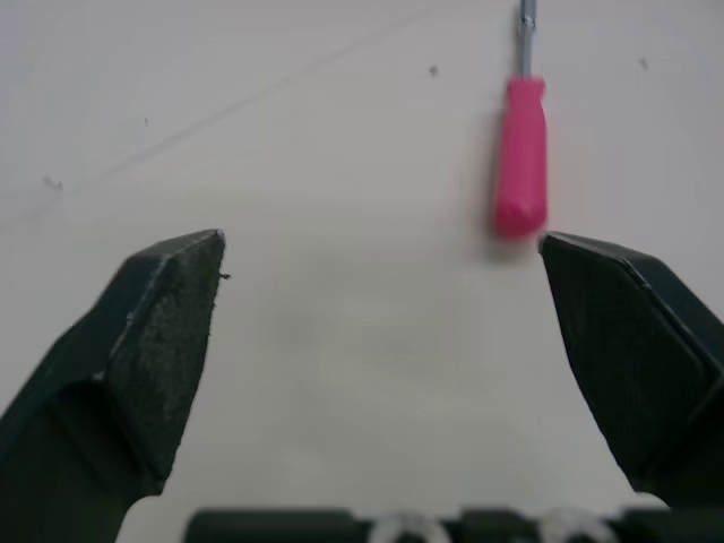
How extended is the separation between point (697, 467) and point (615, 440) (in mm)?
13

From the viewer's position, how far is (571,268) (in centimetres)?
8.5

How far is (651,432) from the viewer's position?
0.210ft

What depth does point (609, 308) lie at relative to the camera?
7.2cm

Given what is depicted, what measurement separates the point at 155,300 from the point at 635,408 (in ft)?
0.24

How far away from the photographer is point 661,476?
6.4 cm

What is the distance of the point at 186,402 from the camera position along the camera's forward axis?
0.245ft

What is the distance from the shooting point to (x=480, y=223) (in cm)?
19.0

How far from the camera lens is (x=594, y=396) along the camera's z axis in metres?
0.08

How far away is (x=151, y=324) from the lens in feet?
0.21

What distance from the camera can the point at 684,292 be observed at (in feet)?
0.21

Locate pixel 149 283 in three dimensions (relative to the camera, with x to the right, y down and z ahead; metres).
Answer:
(-0.031, 0.002, 0.065)

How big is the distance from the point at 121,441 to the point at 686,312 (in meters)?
0.08

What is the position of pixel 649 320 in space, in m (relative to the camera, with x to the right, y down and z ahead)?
(0.042, 0.007, 0.064)

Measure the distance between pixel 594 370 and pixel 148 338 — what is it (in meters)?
0.07

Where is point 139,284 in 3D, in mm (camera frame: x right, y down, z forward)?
(-33, 2, 65)

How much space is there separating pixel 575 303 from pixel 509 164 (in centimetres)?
11.5
